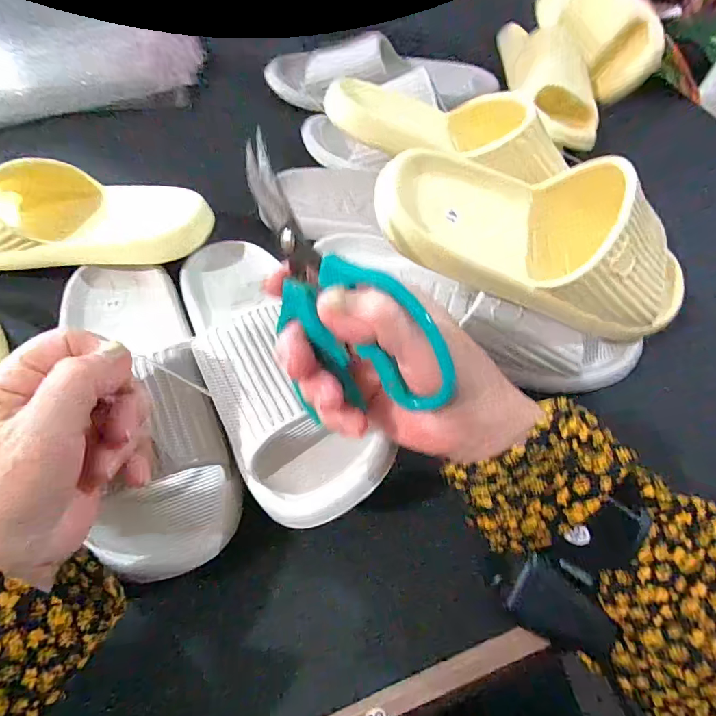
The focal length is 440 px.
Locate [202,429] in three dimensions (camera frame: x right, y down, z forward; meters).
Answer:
(-0.093, 0.043, 0.266)

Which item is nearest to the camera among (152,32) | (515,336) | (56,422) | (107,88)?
(56,422)

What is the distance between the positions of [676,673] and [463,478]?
0.141 meters

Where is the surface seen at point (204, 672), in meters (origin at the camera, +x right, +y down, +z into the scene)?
(-0.085, 0.175, 0.247)

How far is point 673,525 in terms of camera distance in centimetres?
23.1

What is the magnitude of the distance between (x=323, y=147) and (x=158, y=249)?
0.725 ft

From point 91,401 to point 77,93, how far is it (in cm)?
48.5

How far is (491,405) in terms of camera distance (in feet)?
0.701

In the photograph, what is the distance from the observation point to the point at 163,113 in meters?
0.545

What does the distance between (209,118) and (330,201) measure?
0.911 ft

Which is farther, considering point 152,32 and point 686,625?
point 152,32

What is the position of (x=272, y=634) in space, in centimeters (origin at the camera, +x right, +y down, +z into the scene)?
(-5.0, 16.2, 26.1)

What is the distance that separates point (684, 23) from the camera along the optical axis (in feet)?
3.532

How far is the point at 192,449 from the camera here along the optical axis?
0.260m

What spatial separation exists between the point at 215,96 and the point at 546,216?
0.473 metres

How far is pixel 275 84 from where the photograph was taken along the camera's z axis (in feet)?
1.807

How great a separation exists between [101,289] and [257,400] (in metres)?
0.203

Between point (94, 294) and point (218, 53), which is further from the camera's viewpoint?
point (218, 53)

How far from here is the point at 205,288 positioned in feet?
1.183

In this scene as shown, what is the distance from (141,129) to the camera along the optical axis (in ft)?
1.786

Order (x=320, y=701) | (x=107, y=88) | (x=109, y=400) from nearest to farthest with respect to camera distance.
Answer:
(x=109, y=400) → (x=320, y=701) → (x=107, y=88)

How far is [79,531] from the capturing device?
211 millimetres
